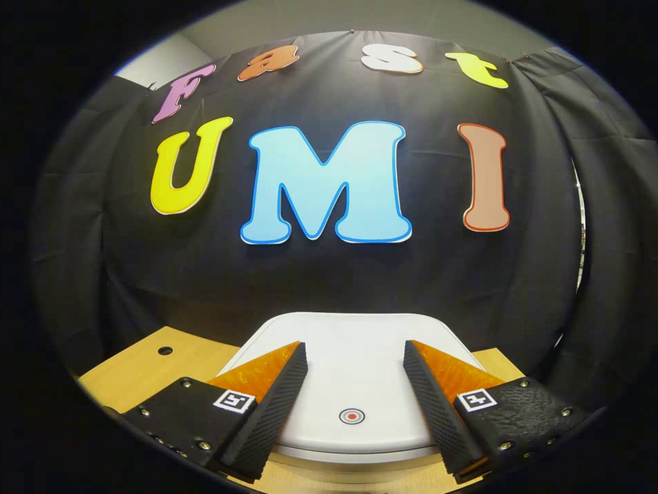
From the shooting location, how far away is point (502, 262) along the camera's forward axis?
1.343ft

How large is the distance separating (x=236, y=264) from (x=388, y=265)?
0.338m

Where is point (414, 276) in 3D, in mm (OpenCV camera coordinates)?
(178, 69, 427)

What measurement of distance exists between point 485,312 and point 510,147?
50.0 centimetres

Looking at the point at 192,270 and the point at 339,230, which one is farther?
the point at 192,270

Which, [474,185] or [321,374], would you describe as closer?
[321,374]

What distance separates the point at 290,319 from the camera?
23.8cm

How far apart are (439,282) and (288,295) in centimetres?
33.5

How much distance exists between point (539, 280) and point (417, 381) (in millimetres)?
564

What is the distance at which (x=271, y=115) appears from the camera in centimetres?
43.3

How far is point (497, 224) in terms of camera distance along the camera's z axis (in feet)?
1.282

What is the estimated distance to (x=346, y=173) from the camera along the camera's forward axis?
397 mm

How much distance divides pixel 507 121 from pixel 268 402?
2.418 ft

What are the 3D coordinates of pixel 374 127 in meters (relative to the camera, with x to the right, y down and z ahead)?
(0.087, -0.288, 0.391)

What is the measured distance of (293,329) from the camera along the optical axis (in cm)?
21.5

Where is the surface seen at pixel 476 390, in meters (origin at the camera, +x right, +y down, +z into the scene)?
(0.066, 0.076, 0.062)

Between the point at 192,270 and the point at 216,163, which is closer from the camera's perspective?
the point at 216,163

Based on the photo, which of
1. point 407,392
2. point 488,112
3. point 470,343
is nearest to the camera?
point 407,392

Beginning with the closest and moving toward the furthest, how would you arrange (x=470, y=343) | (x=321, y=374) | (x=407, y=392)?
(x=407, y=392) < (x=321, y=374) < (x=470, y=343)

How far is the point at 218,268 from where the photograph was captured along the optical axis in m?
0.483

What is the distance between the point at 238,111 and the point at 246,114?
0.039 metres

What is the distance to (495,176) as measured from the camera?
1.218 ft

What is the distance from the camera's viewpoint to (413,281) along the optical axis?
1.411ft
